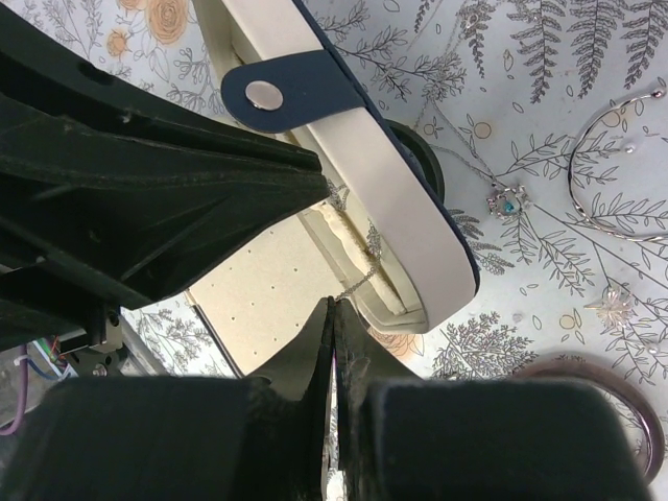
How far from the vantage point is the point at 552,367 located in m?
0.213

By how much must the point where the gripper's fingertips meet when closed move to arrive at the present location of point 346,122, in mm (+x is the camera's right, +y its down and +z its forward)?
(3, -57, -30)

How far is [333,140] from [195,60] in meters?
0.211

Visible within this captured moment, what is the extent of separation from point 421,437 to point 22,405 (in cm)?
55.7

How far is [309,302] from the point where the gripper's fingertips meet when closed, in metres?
0.083

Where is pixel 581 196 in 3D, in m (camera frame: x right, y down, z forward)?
(0.117, -0.028, 0.195)

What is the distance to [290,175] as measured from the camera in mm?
142

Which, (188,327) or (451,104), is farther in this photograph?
(188,327)

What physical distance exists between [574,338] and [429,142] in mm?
127

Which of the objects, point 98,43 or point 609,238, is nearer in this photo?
point 609,238

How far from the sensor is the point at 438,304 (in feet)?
0.408

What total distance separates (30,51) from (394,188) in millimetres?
103

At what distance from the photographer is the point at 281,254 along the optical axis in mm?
233

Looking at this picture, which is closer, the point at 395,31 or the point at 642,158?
the point at 642,158

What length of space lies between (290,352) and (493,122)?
16.9 cm

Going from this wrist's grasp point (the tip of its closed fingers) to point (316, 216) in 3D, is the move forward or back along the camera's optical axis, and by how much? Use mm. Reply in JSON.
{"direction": "forward", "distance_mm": 63}

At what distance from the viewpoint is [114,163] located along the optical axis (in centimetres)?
10.7

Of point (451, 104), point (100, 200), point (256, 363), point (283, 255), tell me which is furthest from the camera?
point (256, 363)

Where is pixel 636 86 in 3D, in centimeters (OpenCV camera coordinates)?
(13.2, -7.5, 17.8)

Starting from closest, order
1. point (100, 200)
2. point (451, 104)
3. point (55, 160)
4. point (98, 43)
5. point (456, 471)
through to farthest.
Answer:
point (456, 471), point (55, 160), point (100, 200), point (451, 104), point (98, 43)

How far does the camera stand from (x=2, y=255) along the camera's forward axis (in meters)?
0.101

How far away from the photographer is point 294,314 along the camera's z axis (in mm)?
237

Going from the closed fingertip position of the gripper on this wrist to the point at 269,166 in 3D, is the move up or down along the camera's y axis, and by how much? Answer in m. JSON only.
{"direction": "up", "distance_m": 0.049}

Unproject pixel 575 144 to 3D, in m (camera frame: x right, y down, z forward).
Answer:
(0.111, -0.052, 0.189)

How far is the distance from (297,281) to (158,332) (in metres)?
0.180

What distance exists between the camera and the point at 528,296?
213 millimetres

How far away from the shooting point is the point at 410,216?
11.9 cm
